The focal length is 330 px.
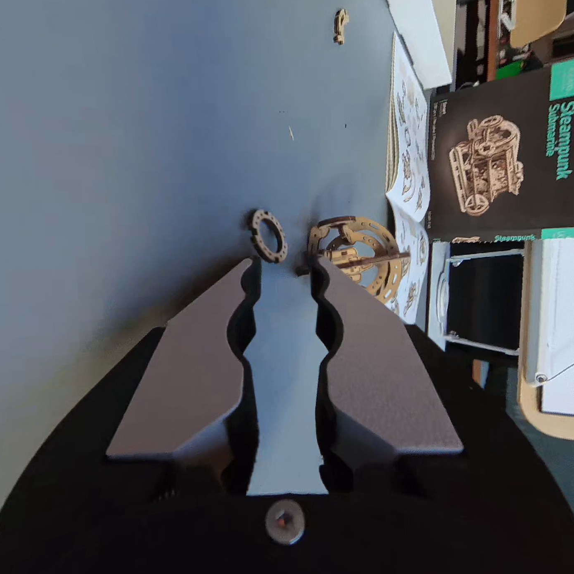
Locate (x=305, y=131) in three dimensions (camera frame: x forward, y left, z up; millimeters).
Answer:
(191, -11, 88)

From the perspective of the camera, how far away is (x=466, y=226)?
1.408ft

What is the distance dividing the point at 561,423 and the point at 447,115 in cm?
42.6

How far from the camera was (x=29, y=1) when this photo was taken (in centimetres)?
8.2

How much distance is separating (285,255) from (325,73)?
0.124 meters

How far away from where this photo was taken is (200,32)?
0.412 feet

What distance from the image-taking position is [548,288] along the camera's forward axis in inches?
16.44

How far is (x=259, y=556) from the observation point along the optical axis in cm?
4.6

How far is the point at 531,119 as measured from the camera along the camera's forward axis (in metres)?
0.389

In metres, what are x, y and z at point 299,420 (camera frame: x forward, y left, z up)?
(0.197, -0.008, -0.079)

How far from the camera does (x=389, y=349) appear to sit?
0.086 metres

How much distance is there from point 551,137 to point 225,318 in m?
0.461

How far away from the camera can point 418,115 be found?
0.396 metres

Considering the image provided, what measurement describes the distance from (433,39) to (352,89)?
0.556 ft

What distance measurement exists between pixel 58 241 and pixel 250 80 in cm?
10.9

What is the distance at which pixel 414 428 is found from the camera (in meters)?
0.067

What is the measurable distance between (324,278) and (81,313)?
0.247 feet

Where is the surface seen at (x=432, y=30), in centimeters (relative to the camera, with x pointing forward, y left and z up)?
(32.2, -14.1, 24.6)
